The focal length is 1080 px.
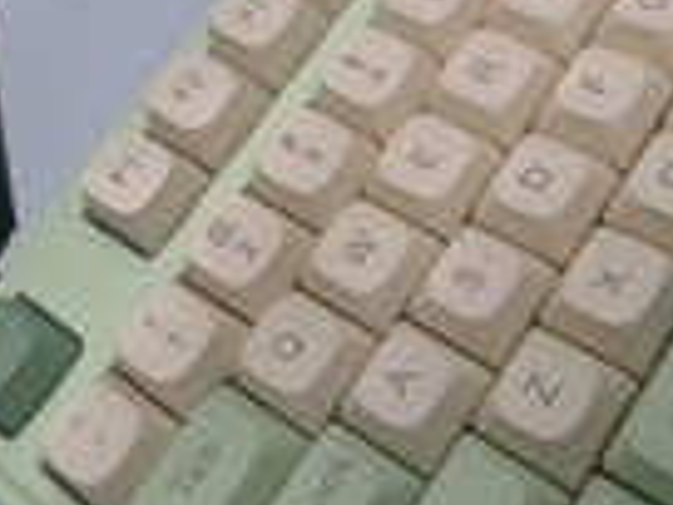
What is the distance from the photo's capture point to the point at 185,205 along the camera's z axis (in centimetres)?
19.2

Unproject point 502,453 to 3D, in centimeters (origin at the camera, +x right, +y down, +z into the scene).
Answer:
(2.4, 2.8, 15.7)

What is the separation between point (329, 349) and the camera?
0.168 metres

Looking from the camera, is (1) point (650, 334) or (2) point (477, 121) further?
(2) point (477, 121)

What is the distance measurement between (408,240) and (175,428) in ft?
0.157

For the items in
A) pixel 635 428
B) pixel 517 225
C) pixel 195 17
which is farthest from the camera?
pixel 195 17

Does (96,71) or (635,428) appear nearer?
(635,428)

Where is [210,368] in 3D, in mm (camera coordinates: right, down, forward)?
(-20, 18, 175)

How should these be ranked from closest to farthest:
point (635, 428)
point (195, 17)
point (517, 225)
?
1. point (635, 428)
2. point (517, 225)
3. point (195, 17)

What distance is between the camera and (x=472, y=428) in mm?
161

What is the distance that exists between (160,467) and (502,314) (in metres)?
0.057

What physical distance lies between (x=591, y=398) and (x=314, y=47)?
0.282 ft

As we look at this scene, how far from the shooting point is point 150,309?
7.03 inches

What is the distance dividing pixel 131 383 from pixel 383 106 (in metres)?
0.062

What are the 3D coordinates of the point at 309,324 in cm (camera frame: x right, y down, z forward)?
(-0.4, 1.1, 17.1)

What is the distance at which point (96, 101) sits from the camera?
0.259 meters

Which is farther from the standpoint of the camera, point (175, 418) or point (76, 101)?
point (76, 101)

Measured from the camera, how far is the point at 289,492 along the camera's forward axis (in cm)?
16.1

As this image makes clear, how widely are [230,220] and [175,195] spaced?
15mm

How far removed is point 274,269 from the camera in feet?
0.582

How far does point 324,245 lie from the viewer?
0.175 meters

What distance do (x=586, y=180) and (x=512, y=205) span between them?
0.039 ft

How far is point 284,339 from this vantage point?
0.561ft
